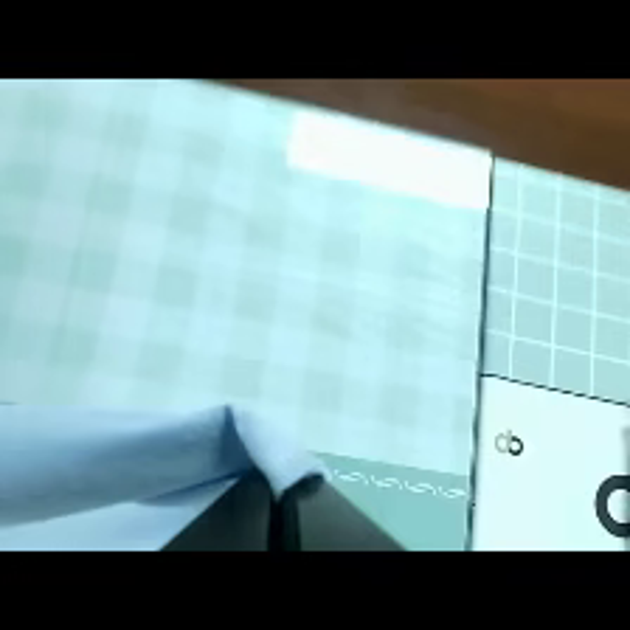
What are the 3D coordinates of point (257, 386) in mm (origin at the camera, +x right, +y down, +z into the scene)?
(-16, 36, 623)

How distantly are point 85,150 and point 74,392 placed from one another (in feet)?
0.854

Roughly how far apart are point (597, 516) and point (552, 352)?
0.178 m

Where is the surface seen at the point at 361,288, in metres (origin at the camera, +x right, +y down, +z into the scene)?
(0.094, -0.066, 0.686)

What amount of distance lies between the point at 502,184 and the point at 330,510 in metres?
0.704

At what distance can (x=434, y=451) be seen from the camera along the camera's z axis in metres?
0.649

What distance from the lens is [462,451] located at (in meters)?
0.658

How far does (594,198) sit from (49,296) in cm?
64.4

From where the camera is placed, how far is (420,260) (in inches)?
27.99

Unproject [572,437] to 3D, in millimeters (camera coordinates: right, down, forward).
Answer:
(322, 94, 696)

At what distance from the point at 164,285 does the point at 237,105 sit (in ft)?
0.758

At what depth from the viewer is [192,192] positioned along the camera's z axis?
0.679 metres

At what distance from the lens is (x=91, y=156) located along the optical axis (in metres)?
0.669

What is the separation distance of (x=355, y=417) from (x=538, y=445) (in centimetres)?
20.9

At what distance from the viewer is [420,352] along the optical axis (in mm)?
679

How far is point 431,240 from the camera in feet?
2.363

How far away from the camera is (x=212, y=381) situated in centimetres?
61.6

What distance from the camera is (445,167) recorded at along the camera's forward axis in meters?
0.751
